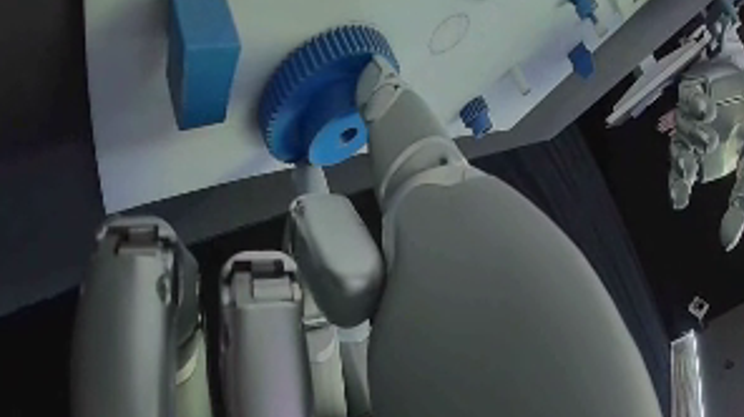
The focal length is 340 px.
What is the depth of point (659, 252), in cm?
229.6
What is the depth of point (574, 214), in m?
1.606
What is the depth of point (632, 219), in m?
2.362
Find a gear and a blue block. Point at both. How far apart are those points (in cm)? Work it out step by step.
Gear: at (328, 94), depth ≈ 11.4 cm
Blue block: at (202, 43), depth ≈ 5.6 cm
Offset across the image ≈ 1.6 cm
Depth offset = 11.4 - 5.6 = 5.8 cm
Distance = sqrt(offset across the image^2 + depth offset^2) = sqrt(1.6^2 + 5.8^2) = 6.0 cm
